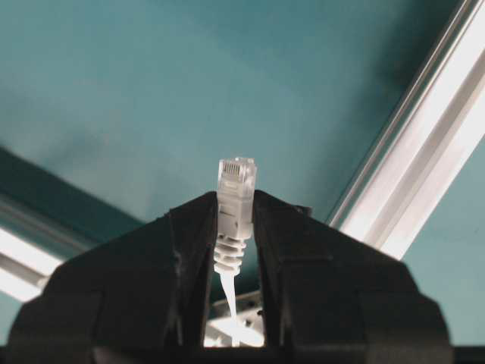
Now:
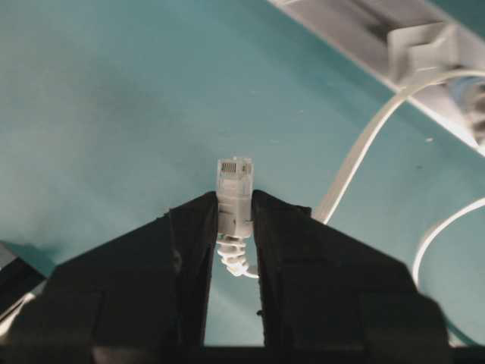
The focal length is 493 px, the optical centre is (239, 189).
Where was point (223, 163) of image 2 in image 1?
moved
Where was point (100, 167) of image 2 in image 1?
out of view
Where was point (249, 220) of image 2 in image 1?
moved
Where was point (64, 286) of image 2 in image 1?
on the gripper
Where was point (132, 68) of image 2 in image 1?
out of view
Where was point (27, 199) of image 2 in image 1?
out of view
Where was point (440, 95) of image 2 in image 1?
hidden
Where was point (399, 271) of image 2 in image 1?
on the gripper
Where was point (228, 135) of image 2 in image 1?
out of view
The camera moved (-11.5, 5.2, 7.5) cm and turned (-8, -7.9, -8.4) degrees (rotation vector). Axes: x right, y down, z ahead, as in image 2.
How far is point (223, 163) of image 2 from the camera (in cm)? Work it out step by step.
Same point in image 1: it moved, so can't triangulate
Depth by eye ≈ 15.9 cm
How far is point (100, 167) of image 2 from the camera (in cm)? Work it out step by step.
Same point in image 1: out of view, so can't triangulate
Depth by eye ≈ 25.5 cm
